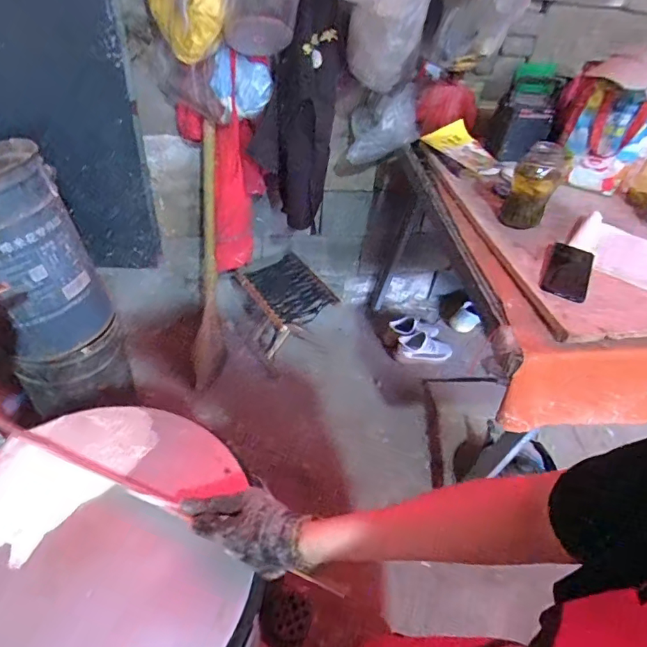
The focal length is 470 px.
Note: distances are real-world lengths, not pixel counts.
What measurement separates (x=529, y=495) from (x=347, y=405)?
3.756 feet

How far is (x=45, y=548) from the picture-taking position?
1.666 feet

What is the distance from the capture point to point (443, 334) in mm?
1891

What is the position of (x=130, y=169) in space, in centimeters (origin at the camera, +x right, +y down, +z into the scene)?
(-61.3, -48.7, 149.1)

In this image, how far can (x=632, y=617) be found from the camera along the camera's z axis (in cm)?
22.3

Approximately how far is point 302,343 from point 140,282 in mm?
630

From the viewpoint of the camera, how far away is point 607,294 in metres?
0.899

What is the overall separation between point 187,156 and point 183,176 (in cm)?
7.5

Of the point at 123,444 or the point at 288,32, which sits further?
the point at 288,32

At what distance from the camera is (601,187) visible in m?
1.189

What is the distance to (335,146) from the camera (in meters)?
1.478

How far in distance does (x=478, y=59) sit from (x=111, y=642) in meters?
1.381

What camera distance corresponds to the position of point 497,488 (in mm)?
435

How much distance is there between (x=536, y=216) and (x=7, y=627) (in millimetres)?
1118

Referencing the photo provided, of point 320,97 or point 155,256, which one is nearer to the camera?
point 320,97

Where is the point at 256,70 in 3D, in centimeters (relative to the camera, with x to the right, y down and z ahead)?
(-17.1, -64.6, 120.2)

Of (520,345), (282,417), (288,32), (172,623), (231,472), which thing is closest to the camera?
(172,623)

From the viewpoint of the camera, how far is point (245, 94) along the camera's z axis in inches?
48.43

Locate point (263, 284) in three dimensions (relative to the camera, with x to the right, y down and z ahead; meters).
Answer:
(-0.211, -0.139, 1.662)

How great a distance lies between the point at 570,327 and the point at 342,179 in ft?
3.273

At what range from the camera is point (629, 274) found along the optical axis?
3.113ft

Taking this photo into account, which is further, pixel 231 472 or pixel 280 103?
pixel 280 103

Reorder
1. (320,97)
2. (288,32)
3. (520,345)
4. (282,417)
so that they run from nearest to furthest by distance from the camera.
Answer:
(520,345) → (288,32) → (320,97) → (282,417)
